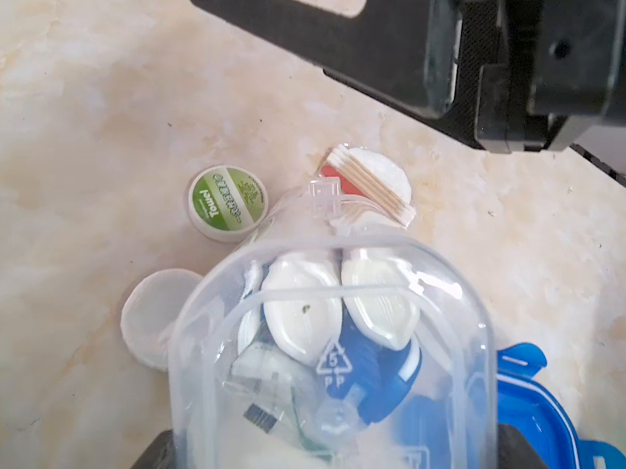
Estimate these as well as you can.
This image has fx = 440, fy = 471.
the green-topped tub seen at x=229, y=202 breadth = 5 cm
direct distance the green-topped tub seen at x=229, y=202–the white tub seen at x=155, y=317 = 8 cm
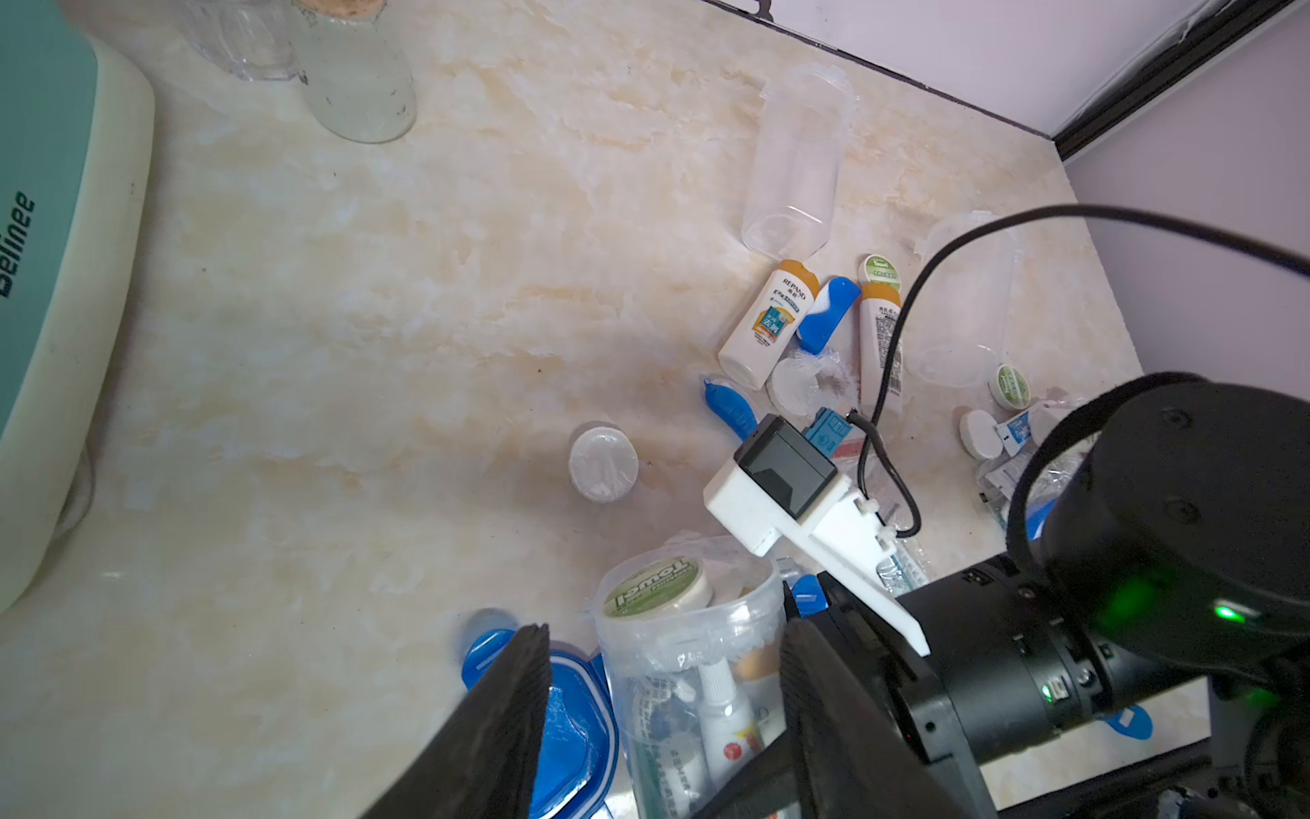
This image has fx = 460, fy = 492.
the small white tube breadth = 2 cm
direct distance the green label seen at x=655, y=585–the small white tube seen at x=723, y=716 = 5 cm
